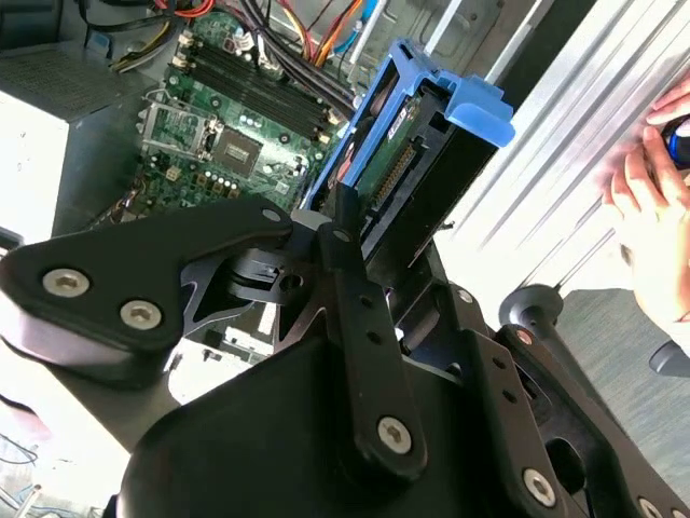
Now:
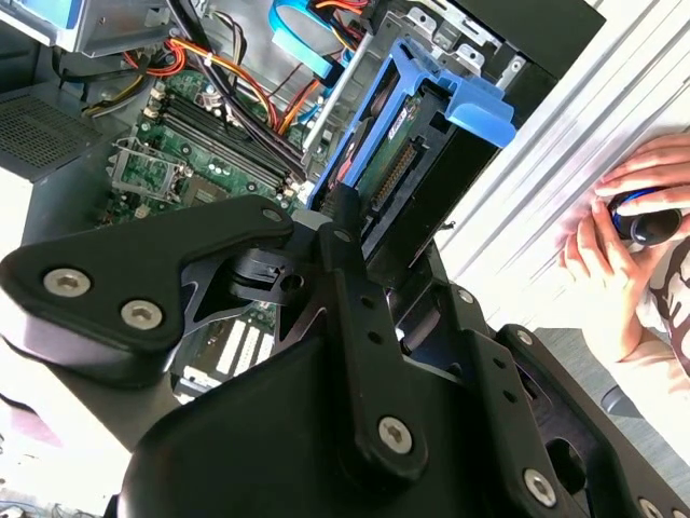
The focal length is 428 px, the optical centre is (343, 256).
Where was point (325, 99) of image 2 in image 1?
[363, 25]
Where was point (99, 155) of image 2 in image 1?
[129, 110]
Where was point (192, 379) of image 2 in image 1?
[234, 340]
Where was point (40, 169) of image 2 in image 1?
[74, 112]
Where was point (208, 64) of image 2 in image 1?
out of view
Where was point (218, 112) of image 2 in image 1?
[248, 57]
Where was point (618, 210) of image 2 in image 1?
[675, 134]
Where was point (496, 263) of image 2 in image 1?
[539, 208]
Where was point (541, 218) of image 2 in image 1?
[586, 155]
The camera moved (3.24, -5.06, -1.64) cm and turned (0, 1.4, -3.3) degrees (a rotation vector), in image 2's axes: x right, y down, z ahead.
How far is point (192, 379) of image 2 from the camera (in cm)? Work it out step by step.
Same point in image 1: (234, 340)
Lens distortion: small
With the camera's turn undone = (234, 340) rotated by (0, -1.4, 3.3) degrees = (218, 334)
Parallax in y = 334 - 379 = -45 px
Pixels from centre = 334 - 256 = 78 px
Depth = (focal length × move down - pixels from centre × move ahead) / parallax = (428 × (-5.06) - 78 × (-1.64)) / (-45) = (-2165.68 - (-127.92)) / (-45) = -2037.76 / (-45) = 45.3 cm
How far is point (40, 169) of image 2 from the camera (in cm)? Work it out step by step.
Same point in image 1: (74, 112)
Lens distortion: small
With the camera's turn undone = (74, 112) rotated by (0, -1.4, 3.3) degrees = (68, 94)
Parallax in y = 94 - 169 = -75 px
Pixels from centre = 94 - 256 = -162 px
Depth = (focal length × move down - pixels from centre × move ahead) / parallax = (428 × (-5.06) - (-162) × (-1.64)) / (-75) = (-2165.68 - 265.68) / (-75) = -2431.36 / (-75) = 32.4 cm
